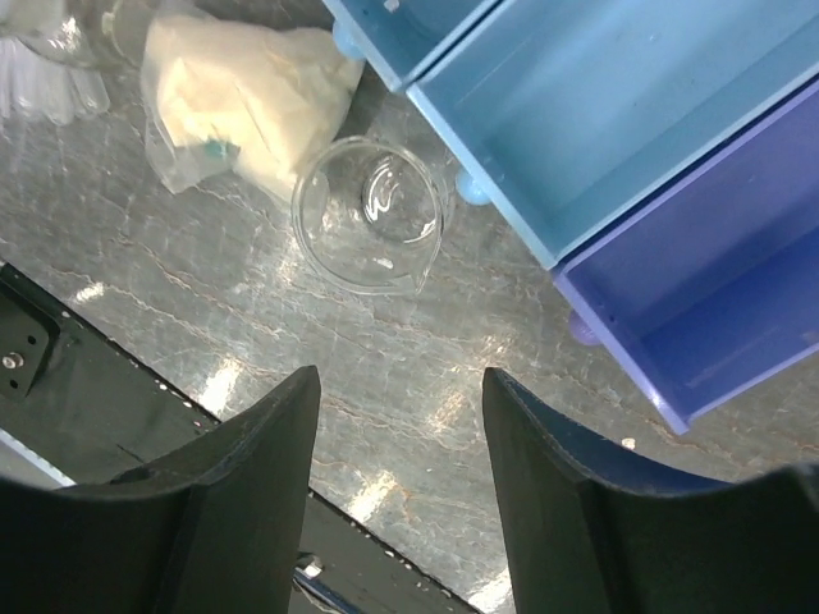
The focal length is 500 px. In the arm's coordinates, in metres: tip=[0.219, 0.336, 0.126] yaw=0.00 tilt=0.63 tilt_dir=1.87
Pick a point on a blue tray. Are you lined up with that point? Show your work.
Blue tray: pixel (572, 105)
Going straight down, the gripper lands at: (449, 290)
Offset right in the image: about 0.054 m
Offset up in the image: about 0.087 m
Image right, in the arm's axes = (cos(yaw), sin(yaw)) = (cos(0.00), sin(0.00)) = (1.000, 0.000)
Image up, in the arm's axes = (-sin(yaw), cos(yaw)) = (0.000, 1.000)
Move = offset right * image right + offset up * image up = 0.054 * (1.000, 0.000) + 0.087 * (0.000, 1.000) = (0.054, 0.087) m
New position = tip + move = (0.219, 0.336) + (0.054, 0.087) = (0.273, 0.423) m
Distance to move = sqrt(0.054^2 + 0.087^2) = 0.102 m
Lined up (within 0.02 m)? 0.102 >= 0.02, so no
